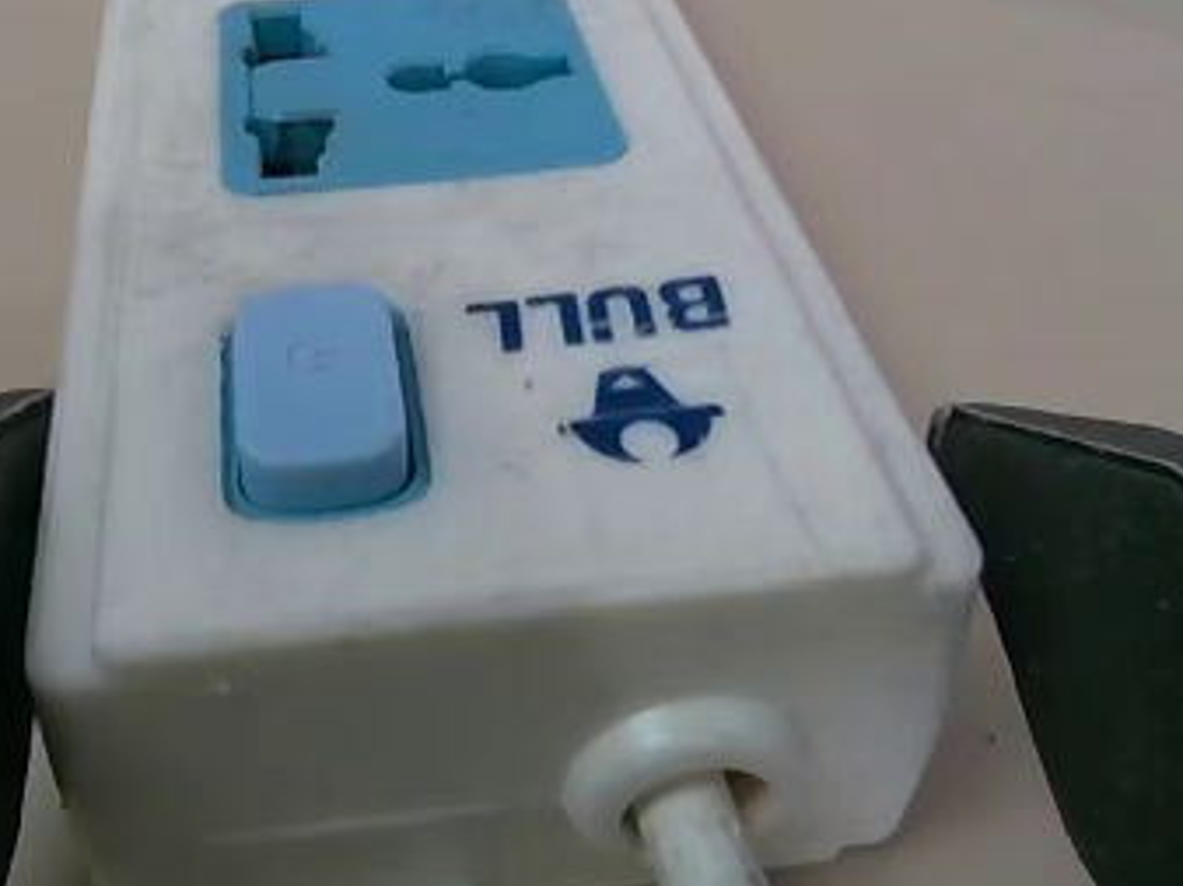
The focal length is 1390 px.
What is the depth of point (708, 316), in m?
0.096
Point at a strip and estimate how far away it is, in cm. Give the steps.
Position in the image: (463, 267)
Endpoints: (71, 304), (897, 408)
Apparent size = √((897 - 71)² + (408 - 304)²) = 833 px
Physical size ≈ 5.8 cm
Distance = focal length × physical size / apparent size = 1390 × 5.8 / 833 = 9.7 cm
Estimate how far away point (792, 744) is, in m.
0.086
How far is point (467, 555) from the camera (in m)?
0.081
